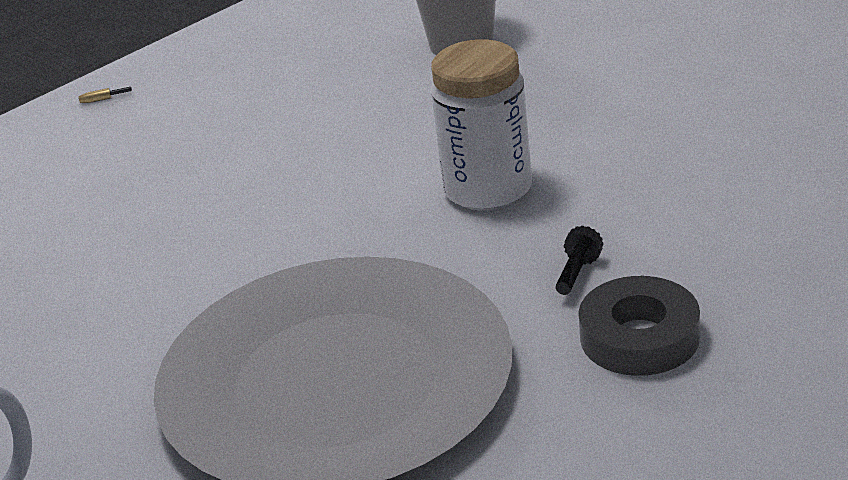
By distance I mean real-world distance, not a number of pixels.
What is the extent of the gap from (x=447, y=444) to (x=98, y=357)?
9.92 inches

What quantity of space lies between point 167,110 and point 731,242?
482 mm

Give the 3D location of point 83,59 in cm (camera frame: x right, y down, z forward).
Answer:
(-64.9, -34.4, 264.9)

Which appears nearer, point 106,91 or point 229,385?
point 229,385

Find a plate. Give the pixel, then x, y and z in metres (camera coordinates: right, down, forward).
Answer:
[333, 372], at (-0.054, 0.079, 0.828)

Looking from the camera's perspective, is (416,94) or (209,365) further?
(416,94)

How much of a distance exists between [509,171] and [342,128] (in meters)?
0.186

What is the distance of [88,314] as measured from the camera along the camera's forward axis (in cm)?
91.2

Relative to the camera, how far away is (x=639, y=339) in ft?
2.615

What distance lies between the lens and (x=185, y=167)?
1053 millimetres

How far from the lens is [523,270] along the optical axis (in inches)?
35.29

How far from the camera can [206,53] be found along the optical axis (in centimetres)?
120.8

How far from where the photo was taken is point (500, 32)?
1.177m

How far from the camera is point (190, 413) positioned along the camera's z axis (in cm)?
80.0

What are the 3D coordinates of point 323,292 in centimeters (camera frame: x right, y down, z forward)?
(-6.4, 3.3, 88.4)

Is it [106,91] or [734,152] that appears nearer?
[734,152]

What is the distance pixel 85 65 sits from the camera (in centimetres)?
262.6

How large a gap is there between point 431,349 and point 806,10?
0.508 meters
